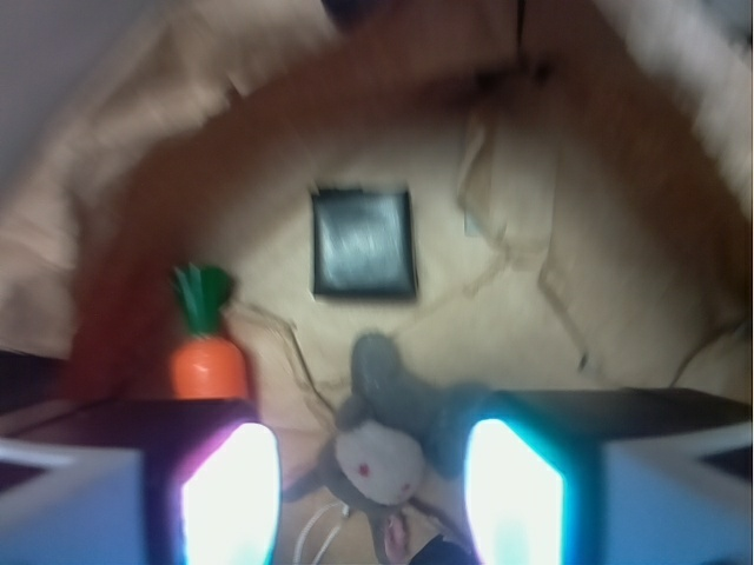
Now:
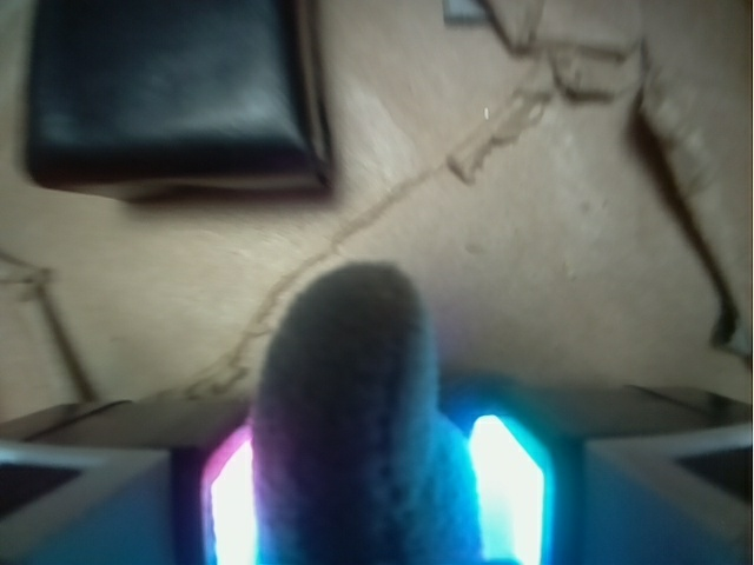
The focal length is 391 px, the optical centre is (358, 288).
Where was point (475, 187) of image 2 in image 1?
[474, 301]
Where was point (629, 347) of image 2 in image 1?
[537, 369]
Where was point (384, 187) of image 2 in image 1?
[436, 300]
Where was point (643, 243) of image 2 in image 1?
[544, 326]
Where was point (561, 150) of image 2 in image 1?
[510, 287]
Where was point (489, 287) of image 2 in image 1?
[479, 342]
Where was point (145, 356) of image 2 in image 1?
[335, 363]
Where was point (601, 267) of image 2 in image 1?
[525, 336]
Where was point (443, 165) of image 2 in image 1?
[461, 292]
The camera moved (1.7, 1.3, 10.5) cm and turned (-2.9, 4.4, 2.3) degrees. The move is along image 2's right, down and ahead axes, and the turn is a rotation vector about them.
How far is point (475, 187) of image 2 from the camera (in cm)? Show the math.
Same point in image 1: (474, 301)
Lens distortion: small
Corrected for the turn = (474, 301) rotated by (2.9, -4.4, -2.3) degrees = (442, 277)
Shift in y = 277 − 187 = 90 px
Pixels from centre = 277 − 288 = -11 px
Depth = (focal length × move down − pixels from centre × move ahead) ÷ shift = (391 × 1.3 − (-11) × 10.5) ÷ 90 = (508.3 − (-115.5)) ÷ 90 = 623.8 ÷ 90 = 6.9 cm
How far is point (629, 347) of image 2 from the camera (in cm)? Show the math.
Same point in image 1: (537, 369)
Lens distortion: too large to triangulate
Estimated depth ≈ 6.6 cm
